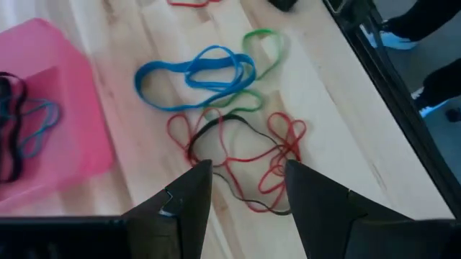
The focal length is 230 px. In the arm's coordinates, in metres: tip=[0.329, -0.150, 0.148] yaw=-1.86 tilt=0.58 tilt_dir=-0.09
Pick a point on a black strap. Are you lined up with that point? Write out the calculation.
Black strap: at (229, 117)
Where the gripper would land: (259, 178)
Error right in the image: about -0.034 m
Error up in the image: about 0.071 m
Image right, in the arm's axes = (cos(yaw), sin(yaw)) = (cos(-1.86), sin(-1.86)) = (-0.285, -0.958)
Image up, in the arm's axes = (-sin(yaw), cos(yaw)) = (0.958, -0.285)
Move = error right * image right + error up * image up = -0.034 * (-0.285, -0.958) + 0.071 * (0.958, -0.285) = (0.078, 0.012) m
Goal = tip + move = (0.329, -0.150) + (0.078, 0.012) = (0.407, -0.138) m
Distance to move = sqrt(0.078^2 + 0.012^2) = 0.079 m
Lined up (within 0.02 m)? 0.079 >= 0.02, so no
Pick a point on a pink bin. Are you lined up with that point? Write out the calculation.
Pink bin: at (42, 58)
Where the gripper would land: (259, 178)
Error right in the image: about -0.278 m
Error up in the image: about 0.153 m
Image right, in the arm's axes = (cos(yaw), sin(yaw)) = (cos(-1.86), sin(-1.86)) = (-0.285, -0.958)
Image up, in the arm's axes = (-sin(yaw), cos(yaw)) = (0.958, -0.285)
Move = error right * image right + error up * image up = -0.278 * (-0.285, -0.958) + 0.153 * (0.958, -0.285) = (0.226, 0.223) m
Goal = tip + move = (0.329, -0.150) + (0.226, 0.223) = (0.555, 0.073) m
Distance to move = sqrt(0.226^2 + 0.223^2) = 0.317 m
Lined up (within 0.02 m)? 0.317 >= 0.02, so no
